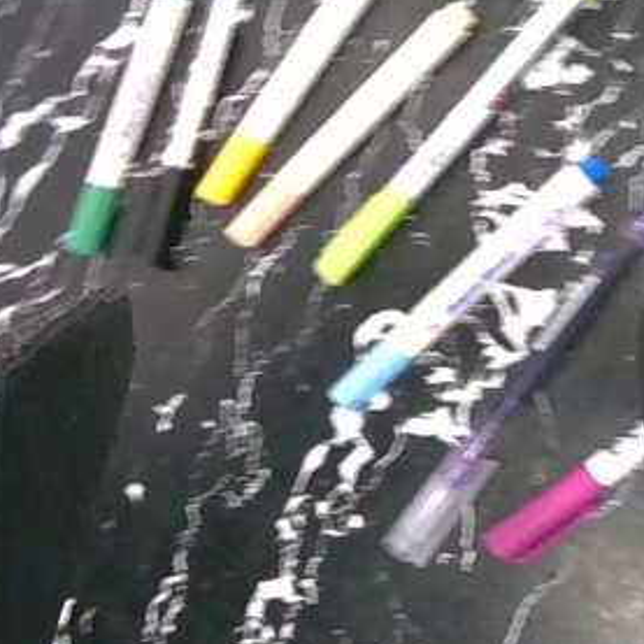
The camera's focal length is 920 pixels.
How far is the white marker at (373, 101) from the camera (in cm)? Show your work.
Real size: about 12.5 cm
Endpoints: (233, 242), (468, 7)
Apparent size = sqrt((468 - 233)^2 + (242 - 7)^2) = 332 px
Distance from the camera = focal length * real size / apparent size = 920 * 12.5 / 332 = 34.6 cm
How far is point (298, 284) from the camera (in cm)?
34.5
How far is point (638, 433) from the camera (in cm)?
28.0
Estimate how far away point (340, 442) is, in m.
0.33
